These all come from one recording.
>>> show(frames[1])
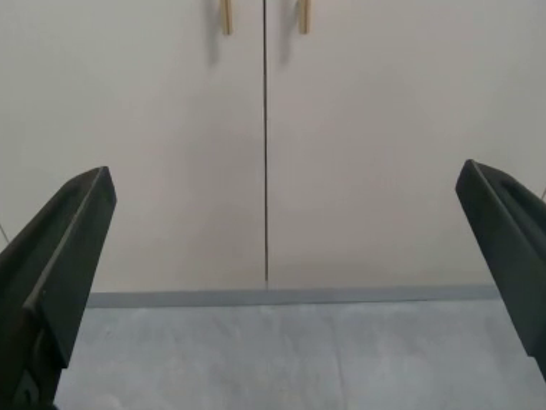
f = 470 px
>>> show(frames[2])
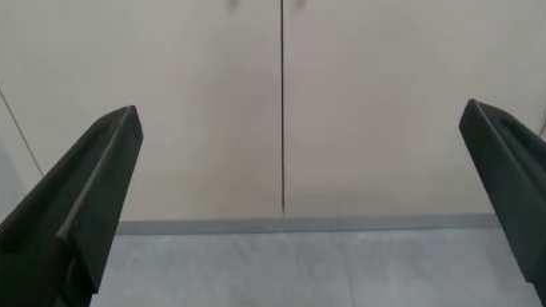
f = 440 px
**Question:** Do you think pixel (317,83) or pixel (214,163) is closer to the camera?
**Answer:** pixel (317,83)

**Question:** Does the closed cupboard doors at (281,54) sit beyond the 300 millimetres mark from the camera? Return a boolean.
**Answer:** true

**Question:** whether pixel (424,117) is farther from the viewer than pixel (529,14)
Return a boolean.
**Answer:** true

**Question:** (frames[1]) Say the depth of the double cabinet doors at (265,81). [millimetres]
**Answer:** 516

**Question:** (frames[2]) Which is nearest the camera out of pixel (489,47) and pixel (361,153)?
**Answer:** pixel (489,47)

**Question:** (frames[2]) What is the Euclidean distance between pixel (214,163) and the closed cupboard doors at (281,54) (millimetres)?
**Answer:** 213

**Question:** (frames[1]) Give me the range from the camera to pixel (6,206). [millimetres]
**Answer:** 607

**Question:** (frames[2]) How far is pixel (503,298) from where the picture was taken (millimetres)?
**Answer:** 755

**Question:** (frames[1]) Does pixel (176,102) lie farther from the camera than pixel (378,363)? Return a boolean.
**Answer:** false

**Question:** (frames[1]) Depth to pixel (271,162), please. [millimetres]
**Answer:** 588

